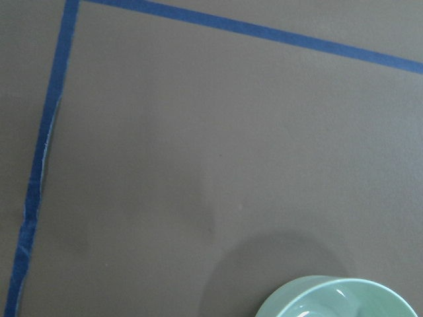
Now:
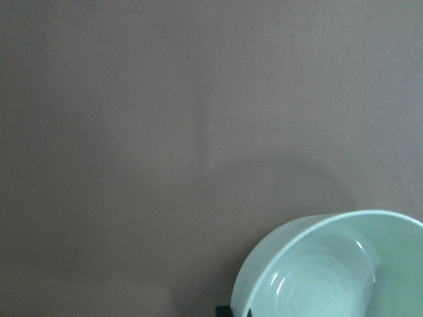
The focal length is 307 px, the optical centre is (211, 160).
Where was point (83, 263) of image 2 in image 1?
out of view
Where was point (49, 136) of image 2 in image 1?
[119, 223]
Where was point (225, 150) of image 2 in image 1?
[249, 225]
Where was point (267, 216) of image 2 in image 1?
[282, 275]
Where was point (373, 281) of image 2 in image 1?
out of view
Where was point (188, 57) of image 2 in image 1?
[218, 157]
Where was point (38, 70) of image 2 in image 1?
[110, 174]
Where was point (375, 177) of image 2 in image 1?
[362, 239]
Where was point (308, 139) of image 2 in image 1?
[310, 213]
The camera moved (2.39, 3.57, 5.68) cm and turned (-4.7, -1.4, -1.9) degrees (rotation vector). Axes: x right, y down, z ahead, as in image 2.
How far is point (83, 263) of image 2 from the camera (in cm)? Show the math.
In image 1: out of view, so can't triangulate
Depth ≈ 16.0 cm
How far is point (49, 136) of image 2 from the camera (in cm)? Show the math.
In image 1: (119, 223)
Lens distortion: small
Without the rotation = (119, 223) rotated by (4.7, 1.4, 1.9) degrees = (127, 194)
Parallax in x = 127 − 49 = 78 px
Pixels from centre = 127 − 211 = -84 px
Depth = (focal length × move right − pixels from centre × move ahead) / parallax = (307 × 2.39 − (-84) × 5.68) / 78 = (733.73 − (-477.12)) / 78 = 1210.85 / 78 = 15.5 cm
